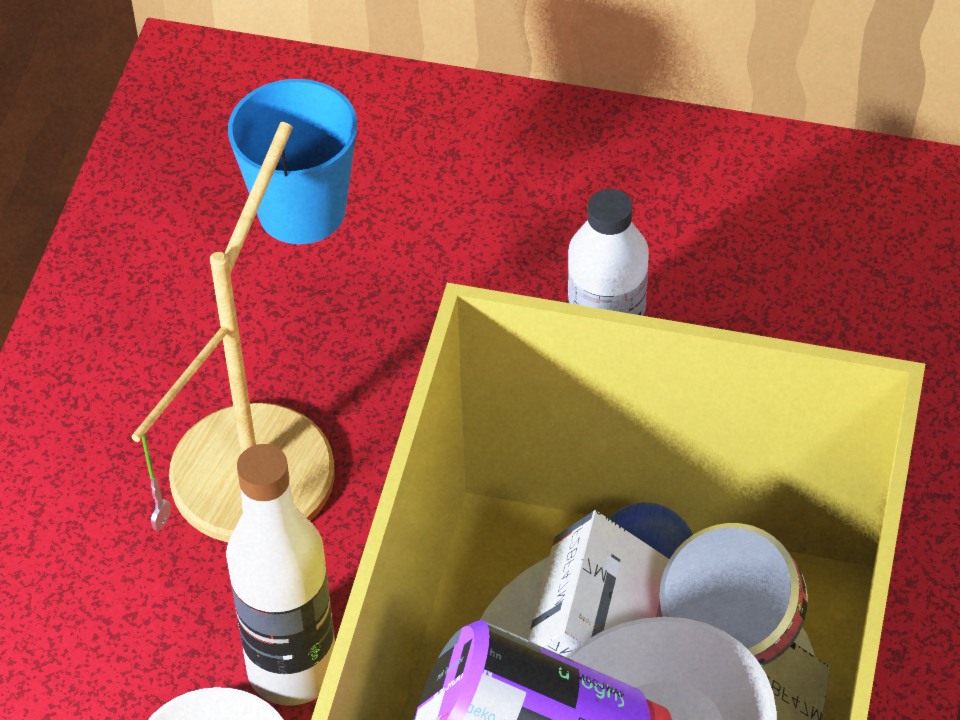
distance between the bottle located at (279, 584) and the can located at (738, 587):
0.3 metres
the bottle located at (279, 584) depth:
1.6 metres
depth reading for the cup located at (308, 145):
1.8 metres
